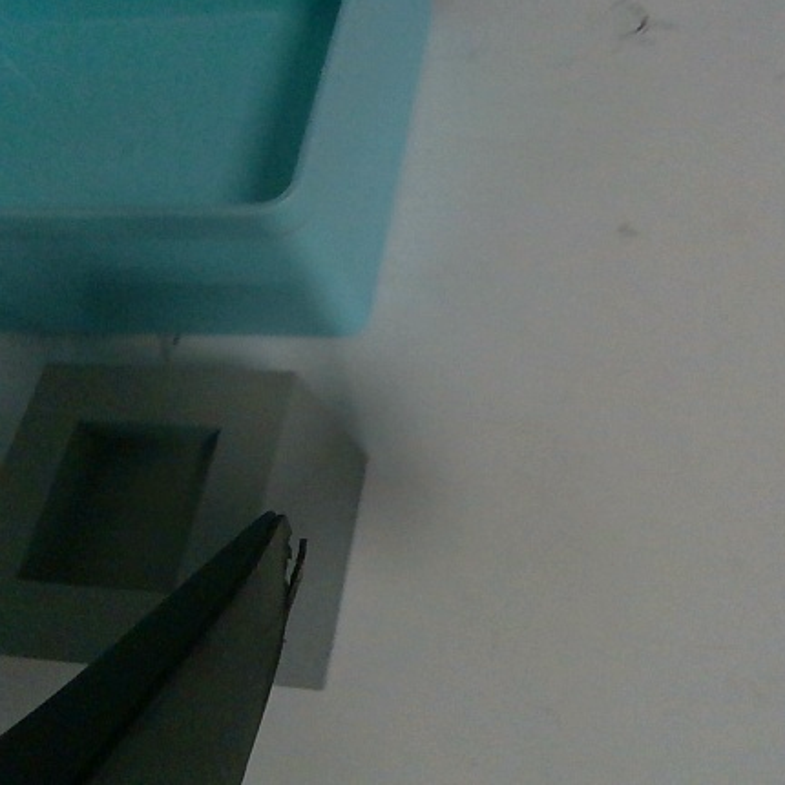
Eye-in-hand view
Operator: How far does the box @ <163, 99> sit from the gripper fingertips?
Robot: 405 mm
